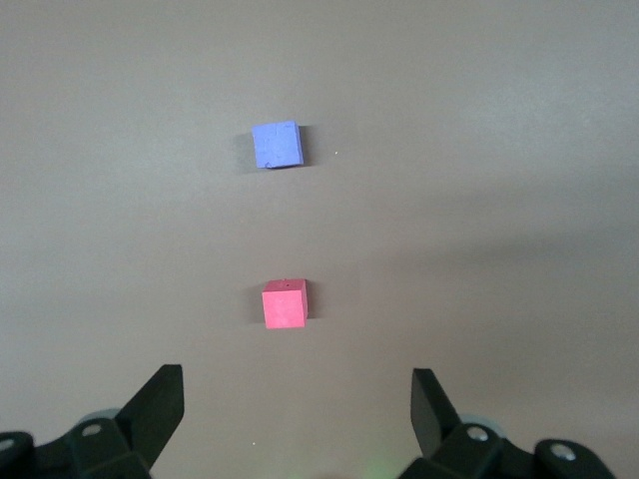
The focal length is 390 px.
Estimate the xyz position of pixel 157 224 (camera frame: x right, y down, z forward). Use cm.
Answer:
(-26.9, -3.2, 62.8)

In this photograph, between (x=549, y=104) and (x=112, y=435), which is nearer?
(x=112, y=435)

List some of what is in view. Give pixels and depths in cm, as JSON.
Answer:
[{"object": "pinkish-red cube", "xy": [285, 304], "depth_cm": 58.4}]

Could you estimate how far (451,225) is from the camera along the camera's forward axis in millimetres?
607

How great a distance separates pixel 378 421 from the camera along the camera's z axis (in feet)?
2.222

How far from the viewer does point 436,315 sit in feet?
2.086

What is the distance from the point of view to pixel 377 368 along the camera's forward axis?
0.658 meters

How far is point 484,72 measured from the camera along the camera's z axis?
1.847ft

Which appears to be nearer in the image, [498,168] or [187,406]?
[498,168]

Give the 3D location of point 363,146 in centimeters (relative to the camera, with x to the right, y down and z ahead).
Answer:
(6.3, -14.9, 59.1)

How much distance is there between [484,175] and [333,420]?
1.591ft

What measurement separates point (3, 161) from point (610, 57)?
0.940 metres

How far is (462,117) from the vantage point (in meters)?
0.576

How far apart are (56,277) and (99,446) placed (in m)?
0.678

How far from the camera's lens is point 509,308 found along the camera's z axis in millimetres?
628

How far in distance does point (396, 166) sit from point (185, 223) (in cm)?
34.9

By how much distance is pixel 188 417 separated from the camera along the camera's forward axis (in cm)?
69.4

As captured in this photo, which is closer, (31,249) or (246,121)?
(246,121)
